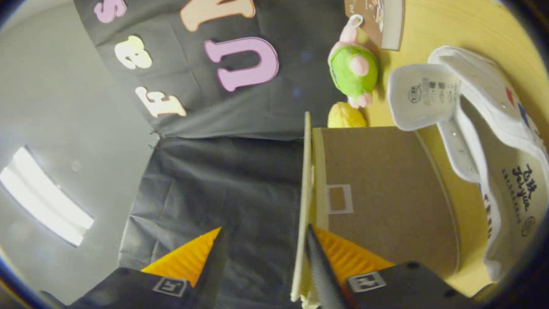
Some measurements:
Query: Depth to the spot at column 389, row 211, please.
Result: Its depth is about 18 cm.
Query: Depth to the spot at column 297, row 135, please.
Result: Its depth is about 121 cm.
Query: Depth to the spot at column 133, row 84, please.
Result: Its depth is about 101 cm.
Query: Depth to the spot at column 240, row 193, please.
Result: Its depth is about 102 cm.
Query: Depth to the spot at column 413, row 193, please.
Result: Its depth is about 18 cm.
